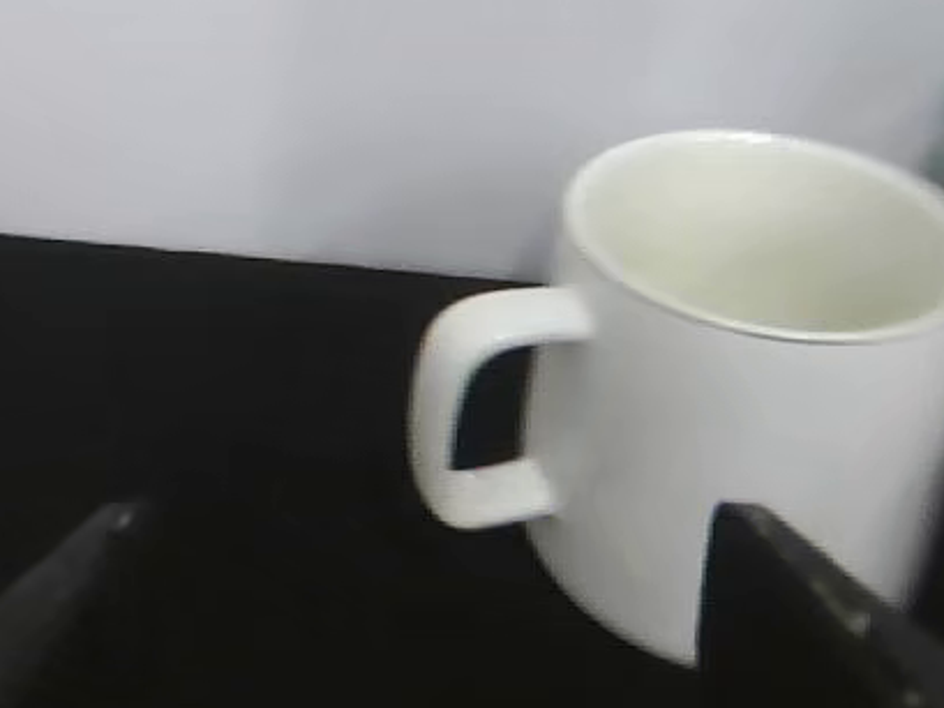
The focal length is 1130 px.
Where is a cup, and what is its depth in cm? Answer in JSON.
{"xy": [753, 330], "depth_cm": 19.2}
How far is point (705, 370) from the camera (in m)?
0.199
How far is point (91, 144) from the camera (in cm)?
34.0
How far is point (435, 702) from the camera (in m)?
0.218
